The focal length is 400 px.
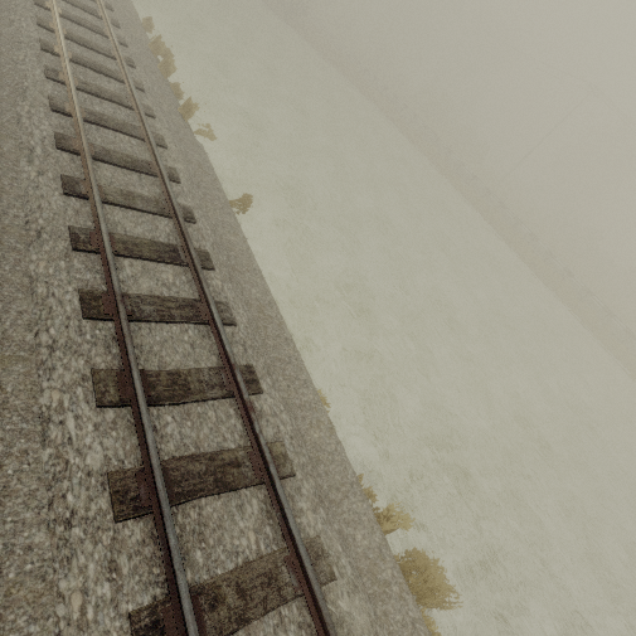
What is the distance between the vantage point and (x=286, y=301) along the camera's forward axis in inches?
432

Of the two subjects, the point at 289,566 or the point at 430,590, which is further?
the point at 430,590

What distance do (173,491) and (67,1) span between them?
15365 millimetres

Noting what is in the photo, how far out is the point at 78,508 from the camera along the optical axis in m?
4.07

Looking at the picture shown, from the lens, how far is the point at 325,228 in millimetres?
15616

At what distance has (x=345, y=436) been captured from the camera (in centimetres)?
869

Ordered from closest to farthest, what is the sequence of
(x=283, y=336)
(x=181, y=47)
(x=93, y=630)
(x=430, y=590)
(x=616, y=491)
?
(x=93, y=630) → (x=430, y=590) → (x=283, y=336) → (x=616, y=491) → (x=181, y=47)

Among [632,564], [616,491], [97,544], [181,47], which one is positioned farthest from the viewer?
[181,47]

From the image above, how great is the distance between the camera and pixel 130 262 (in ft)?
22.2

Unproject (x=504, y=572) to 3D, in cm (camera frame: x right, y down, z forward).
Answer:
(393, 540, 856)

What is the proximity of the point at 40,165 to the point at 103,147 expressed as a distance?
1626 millimetres

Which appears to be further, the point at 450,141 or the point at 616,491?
the point at 450,141

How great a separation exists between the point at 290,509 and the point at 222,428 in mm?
1448

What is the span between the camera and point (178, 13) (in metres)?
23.8

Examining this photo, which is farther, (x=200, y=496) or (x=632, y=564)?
(x=632, y=564)

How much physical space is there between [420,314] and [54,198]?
1202 cm

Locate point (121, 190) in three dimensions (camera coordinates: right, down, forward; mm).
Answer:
(-3866, -2485, 7818)

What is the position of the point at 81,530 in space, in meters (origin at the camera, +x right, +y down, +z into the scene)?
(-2.43, 2.19, 3.95)

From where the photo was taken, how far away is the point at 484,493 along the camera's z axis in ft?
33.0

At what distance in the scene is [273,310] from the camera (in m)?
8.48
